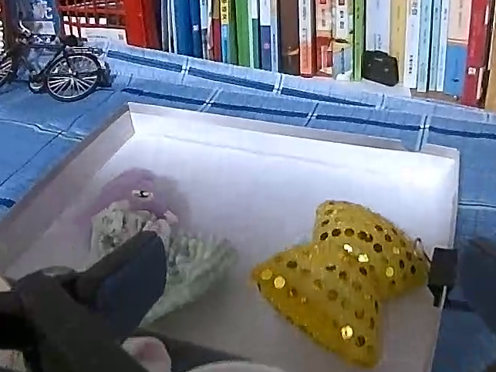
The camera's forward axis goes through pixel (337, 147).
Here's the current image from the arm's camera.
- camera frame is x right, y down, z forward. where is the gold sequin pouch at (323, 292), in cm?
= (0.2, 9.8, 28.9)
